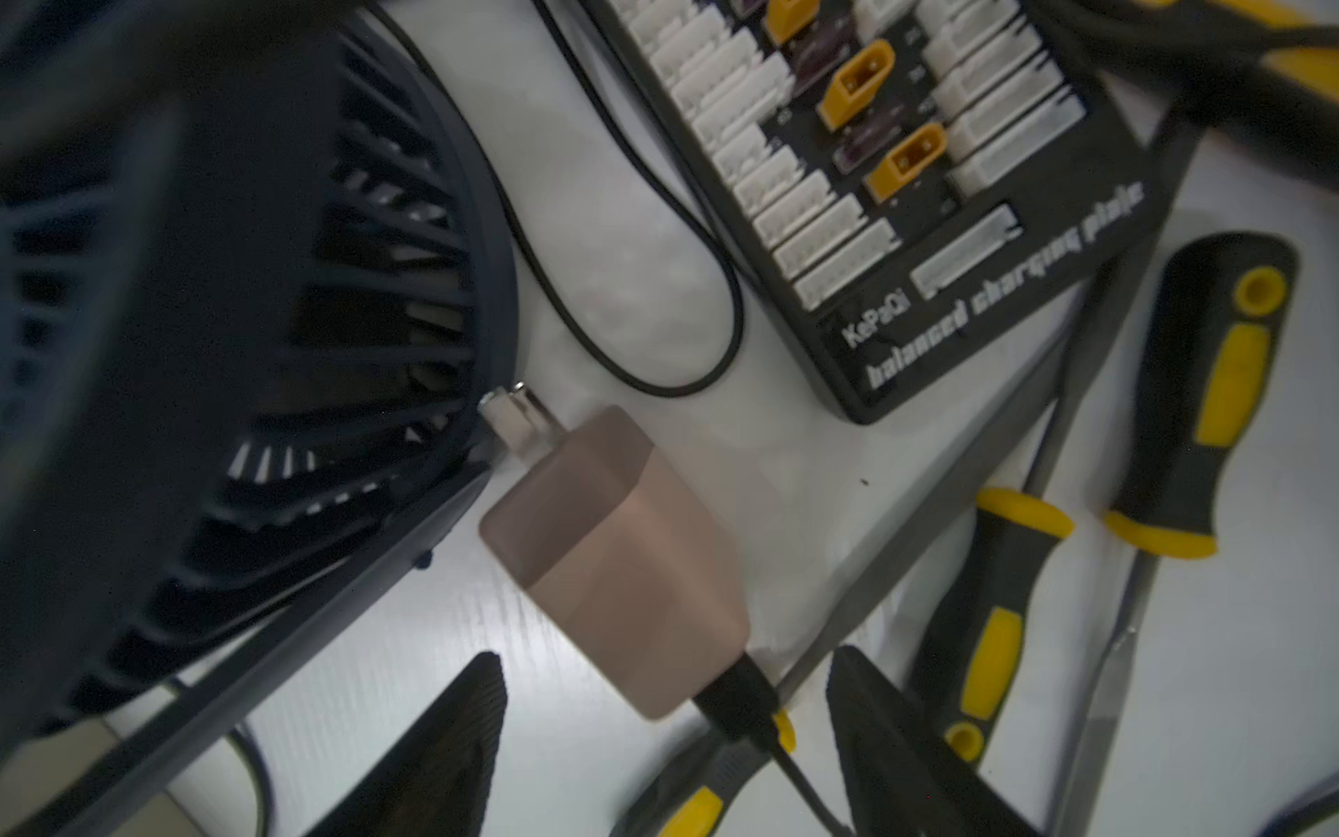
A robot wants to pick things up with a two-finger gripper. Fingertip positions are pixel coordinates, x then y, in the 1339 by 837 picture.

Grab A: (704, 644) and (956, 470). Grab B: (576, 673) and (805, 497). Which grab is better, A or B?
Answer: B

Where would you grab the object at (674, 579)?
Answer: [[563, 679], [713, 356]]

